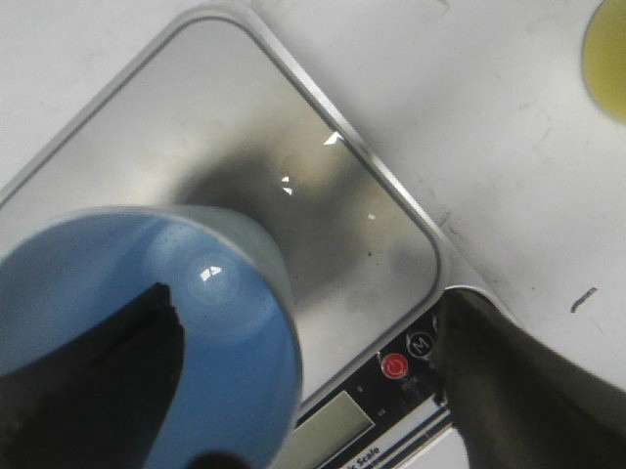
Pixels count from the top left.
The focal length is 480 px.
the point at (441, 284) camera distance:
18 cm
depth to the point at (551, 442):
8 cm
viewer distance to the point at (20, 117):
21 cm
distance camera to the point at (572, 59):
20 cm
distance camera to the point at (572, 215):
21 cm
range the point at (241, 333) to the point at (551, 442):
13 cm
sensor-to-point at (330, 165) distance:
18 cm
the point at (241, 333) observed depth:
19 cm
